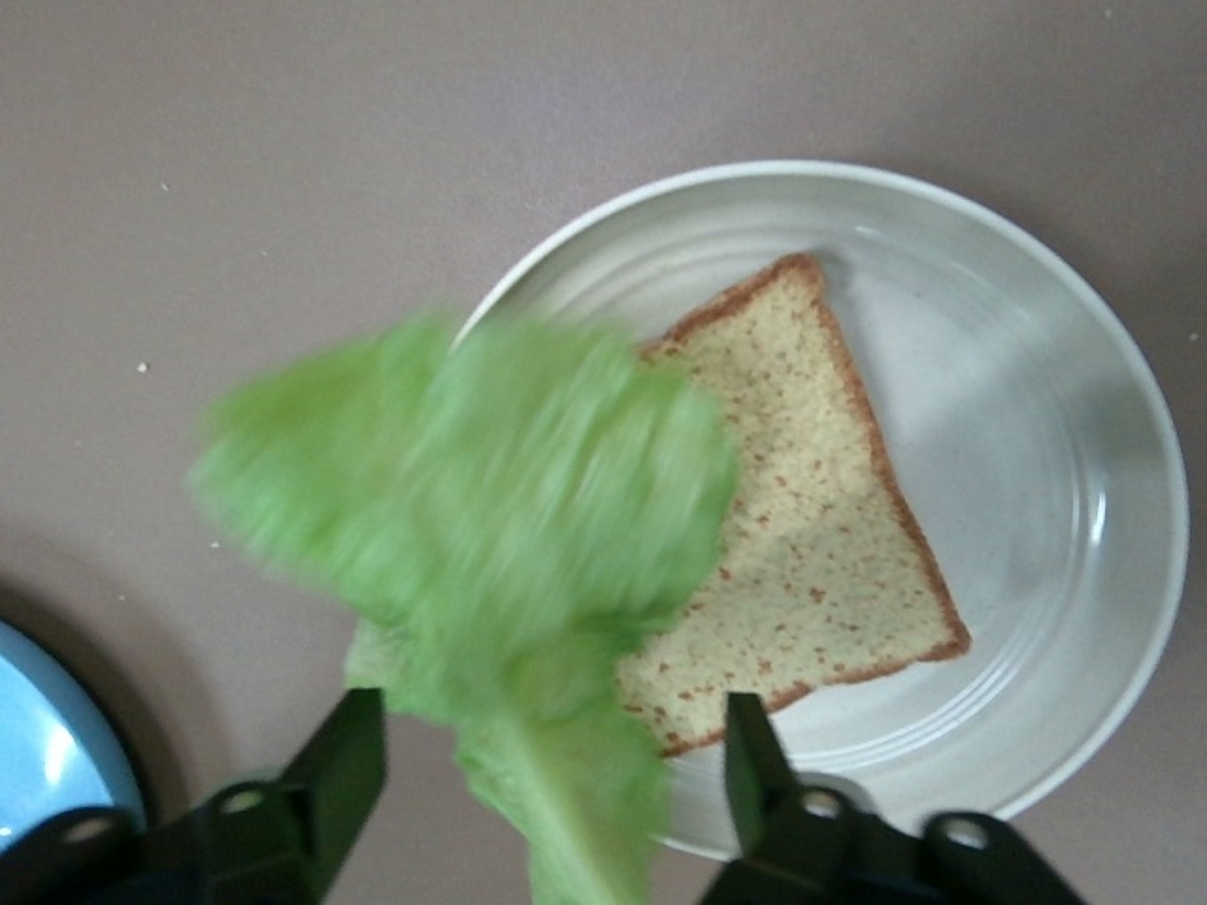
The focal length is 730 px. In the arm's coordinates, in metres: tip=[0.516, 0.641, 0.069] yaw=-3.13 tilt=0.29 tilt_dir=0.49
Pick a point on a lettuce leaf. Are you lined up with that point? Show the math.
Lettuce leaf: at (510, 494)
Spot straight below the gripper: (579, 685)
Offset right in the picture ≈ -0.014 m
Offset up in the picture ≈ 0.048 m
Picture right, in the arm's axes = (cos(yaw), sin(yaw)) = (cos(-3.13), sin(-3.13)) = (-1.000, -0.012)
Picture up, in the arm's axes = (-sin(yaw), cos(yaw)) = (0.012, -1.000)
Move = offset right · picture right + offset up · picture up = -0.014 · (-1.000, -0.012) + 0.048 · (0.012, -1.000) = (0.015, -0.048) m
Goal = tip + move = (0.516, 0.641) + (0.015, -0.048) = (0.531, 0.593) m
Length of the move = √(0.015² + (-0.048)²) = 0.050 m
Lined up (within 0.02 m)? 0.050 ≥ 0.02, so no
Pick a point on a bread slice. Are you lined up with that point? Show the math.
Bread slice: at (826, 592)
Spot straight below the gripper: (579, 685)
Offset right in the picture ≈ 0.058 m
Offset up in the picture ≈ 0.015 m
Picture right, in the arm's axes = (cos(yaw), sin(yaw)) = (cos(-3.13), sin(-3.13)) = (-1.000, -0.012)
Picture up, in the arm's axes = (-sin(yaw), cos(yaw)) = (0.012, -1.000)
Move = offset right · picture right + offset up · picture up = 0.058 · (-1.000, -0.012) + 0.015 · (0.012, -1.000) = (-0.058, -0.016) m
Goal = tip + move = (0.516, 0.641) + (-0.058, -0.016) = (0.458, 0.625) m
Length of the move = √((-0.058)² + (-0.016)²) = 0.060 m
Lined up (within 0.02 m)? 0.060 ≥ 0.02, so no
